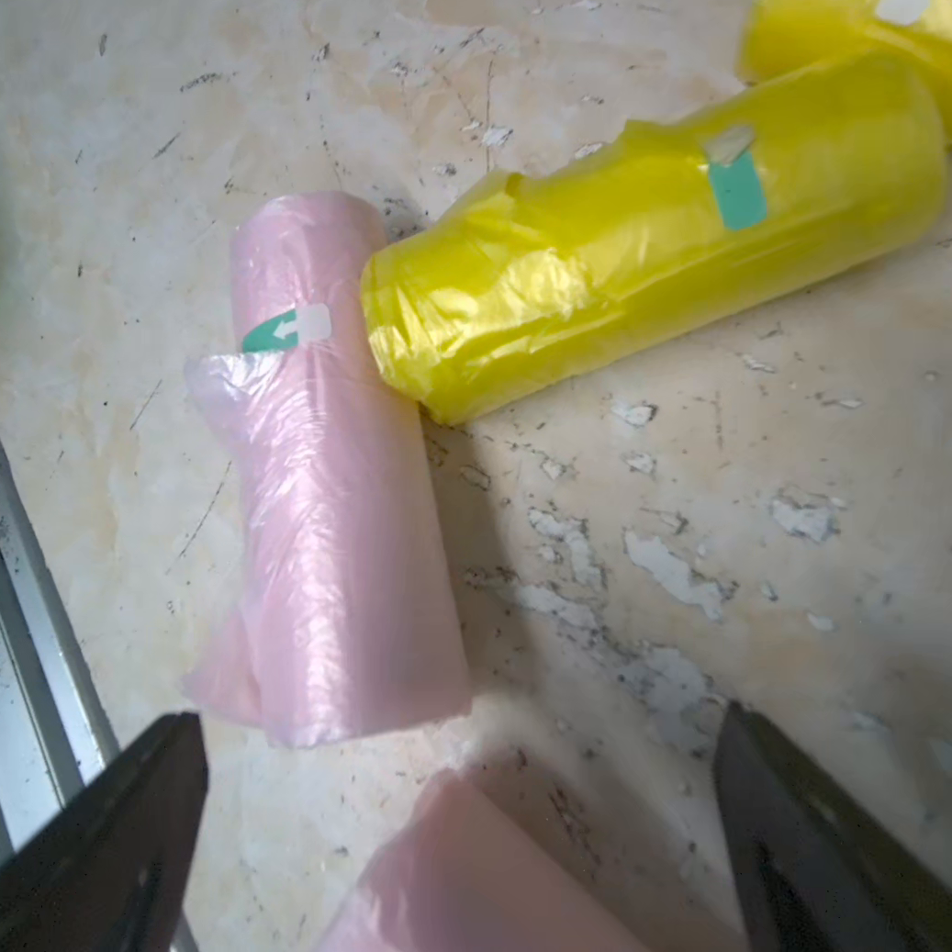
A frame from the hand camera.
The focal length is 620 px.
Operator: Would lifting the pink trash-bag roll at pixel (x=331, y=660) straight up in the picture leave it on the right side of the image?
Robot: No.
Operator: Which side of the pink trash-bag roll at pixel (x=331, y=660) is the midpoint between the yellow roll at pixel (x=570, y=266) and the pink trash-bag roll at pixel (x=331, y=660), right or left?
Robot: Right.
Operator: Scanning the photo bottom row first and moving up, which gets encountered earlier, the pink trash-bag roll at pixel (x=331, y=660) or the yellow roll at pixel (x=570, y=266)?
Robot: The pink trash-bag roll.
